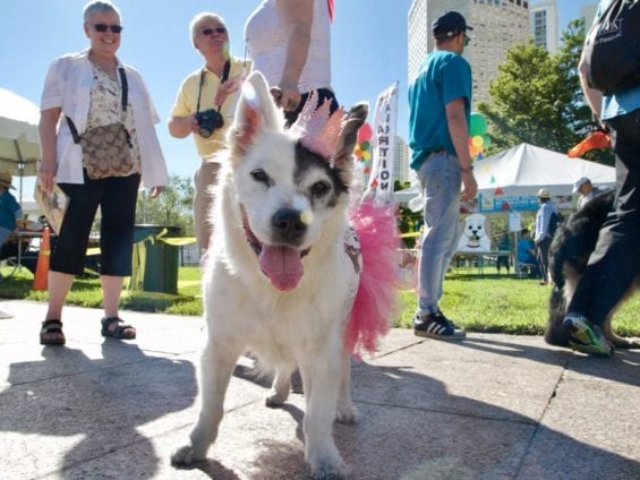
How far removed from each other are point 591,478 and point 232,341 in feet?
4.11

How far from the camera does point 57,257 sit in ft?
12.6

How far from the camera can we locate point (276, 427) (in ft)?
7.17

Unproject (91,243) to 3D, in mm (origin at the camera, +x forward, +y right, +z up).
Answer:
(13584, -5764, -100)

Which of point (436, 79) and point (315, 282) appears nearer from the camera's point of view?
point (315, 282)

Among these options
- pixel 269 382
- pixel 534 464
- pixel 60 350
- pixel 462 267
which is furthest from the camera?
pixel 462 267

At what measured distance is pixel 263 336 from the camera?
1.94 metres

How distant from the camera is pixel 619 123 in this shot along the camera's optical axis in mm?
3322

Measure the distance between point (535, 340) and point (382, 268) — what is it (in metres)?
2.24

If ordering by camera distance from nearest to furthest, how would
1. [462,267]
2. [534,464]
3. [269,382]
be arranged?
1. [534,464]
2. [269,382]
3. [462,267]

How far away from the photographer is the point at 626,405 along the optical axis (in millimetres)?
2423

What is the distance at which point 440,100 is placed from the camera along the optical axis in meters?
4.22

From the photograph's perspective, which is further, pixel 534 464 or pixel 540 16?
pixel 540 16

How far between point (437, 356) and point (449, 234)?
3.50 feet

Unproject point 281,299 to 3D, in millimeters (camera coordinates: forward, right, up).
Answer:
(1949, -139, -215)

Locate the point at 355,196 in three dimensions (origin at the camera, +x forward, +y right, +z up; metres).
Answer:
(2.32, 0.15, 0.19)

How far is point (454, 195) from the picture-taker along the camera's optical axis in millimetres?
4173

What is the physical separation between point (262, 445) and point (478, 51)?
141 feet

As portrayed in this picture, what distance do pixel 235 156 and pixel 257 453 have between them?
3.60ft

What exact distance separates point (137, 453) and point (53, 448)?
0.97 ft

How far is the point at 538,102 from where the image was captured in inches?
1077

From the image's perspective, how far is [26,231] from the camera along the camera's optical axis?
11831mm

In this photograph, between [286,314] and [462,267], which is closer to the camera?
[286,314]
